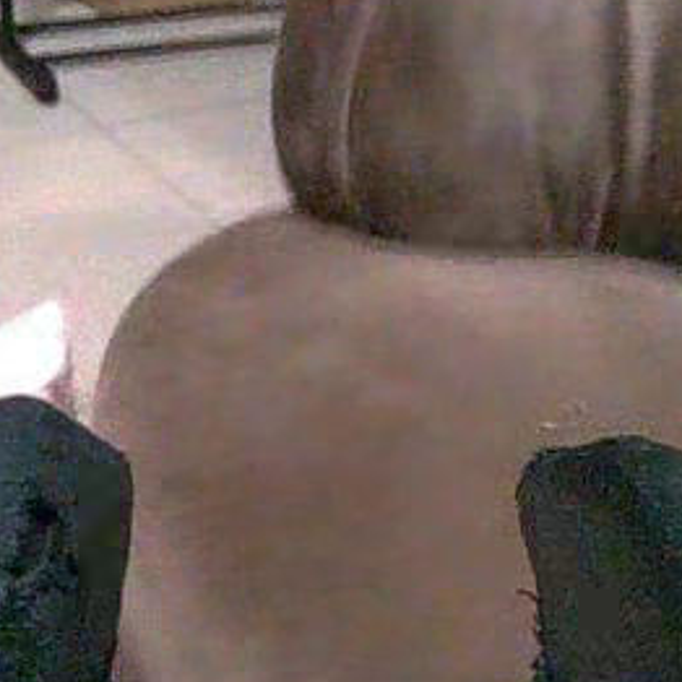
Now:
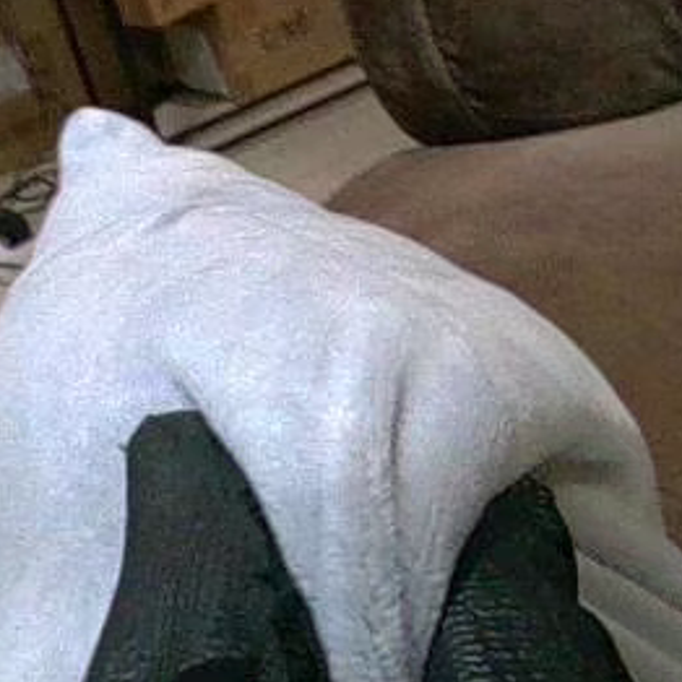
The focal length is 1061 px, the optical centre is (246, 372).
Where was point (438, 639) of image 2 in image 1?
on the gripper
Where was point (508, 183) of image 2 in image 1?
[376, 307]
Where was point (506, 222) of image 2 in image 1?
[370, 353]
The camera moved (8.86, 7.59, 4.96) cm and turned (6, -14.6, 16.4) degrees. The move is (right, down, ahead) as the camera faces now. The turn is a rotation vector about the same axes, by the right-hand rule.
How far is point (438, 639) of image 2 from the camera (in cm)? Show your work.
In image 1: it moves with the camera, so can't triangulate
Depth ≈ 6.4 cm
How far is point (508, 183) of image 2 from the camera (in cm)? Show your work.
In image 1: (376, 307)
Lens distortion: small
Without the rotation = (376, 307) rotated by (-6, 14.6, -16.4) degrees = (652, 340)
Disparity in y = 340 - 183 = 157 px
Pixels from centre = 340 - 372 = -32 px
Depth = (focal length · move down - pixels from centre · move ahead) / disparity = (1061 · 7.59 - (-32) · 4.96) / 157 = (8052.99 - (-158.72)) / 157 = 8211.71 / 157 = 52.3 cm
